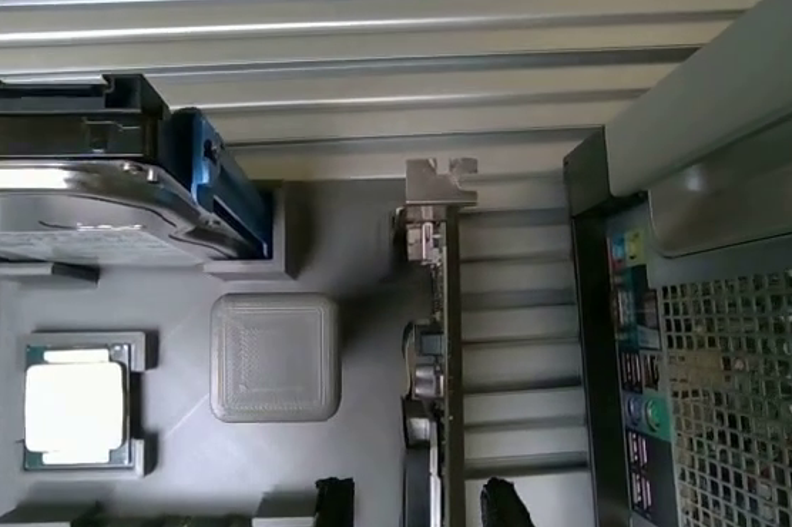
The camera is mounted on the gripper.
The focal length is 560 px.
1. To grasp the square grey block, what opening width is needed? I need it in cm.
2.9
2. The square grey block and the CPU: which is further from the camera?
CPU
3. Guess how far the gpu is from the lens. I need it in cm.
19.0
